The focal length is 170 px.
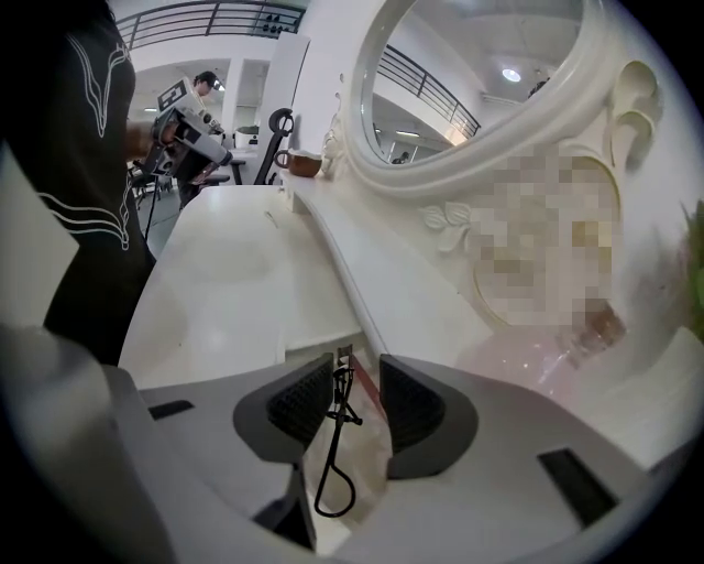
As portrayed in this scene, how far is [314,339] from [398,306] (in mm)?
84

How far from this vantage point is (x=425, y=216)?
0.213 meters

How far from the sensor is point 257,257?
273 millimetres

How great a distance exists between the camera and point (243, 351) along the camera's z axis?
6.22 inches

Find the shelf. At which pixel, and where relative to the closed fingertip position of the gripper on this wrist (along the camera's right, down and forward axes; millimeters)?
(385, 277), offset (41, -53, 77)

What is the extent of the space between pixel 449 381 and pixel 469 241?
15.9 cm

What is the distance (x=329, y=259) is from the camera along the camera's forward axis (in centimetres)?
32.3

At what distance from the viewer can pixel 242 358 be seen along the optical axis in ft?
0.501

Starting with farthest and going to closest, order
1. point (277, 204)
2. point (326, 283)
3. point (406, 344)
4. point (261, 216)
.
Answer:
point (277, 204)
point (261, 216)
point (326, 283)
point (406, 344)

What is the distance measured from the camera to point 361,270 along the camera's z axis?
179 millimetres

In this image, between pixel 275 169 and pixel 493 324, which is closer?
pixel 493 324

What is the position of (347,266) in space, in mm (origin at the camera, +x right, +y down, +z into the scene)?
(-8, -12, 175)

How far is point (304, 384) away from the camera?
7.6 cm

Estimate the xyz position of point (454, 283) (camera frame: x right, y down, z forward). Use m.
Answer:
(0.123, 0.008, 0.186)

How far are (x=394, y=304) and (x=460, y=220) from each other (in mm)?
128

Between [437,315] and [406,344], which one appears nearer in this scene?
[406,344]

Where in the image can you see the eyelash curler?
(338, 421)

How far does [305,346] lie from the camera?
0.383ft

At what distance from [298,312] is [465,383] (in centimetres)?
20.4
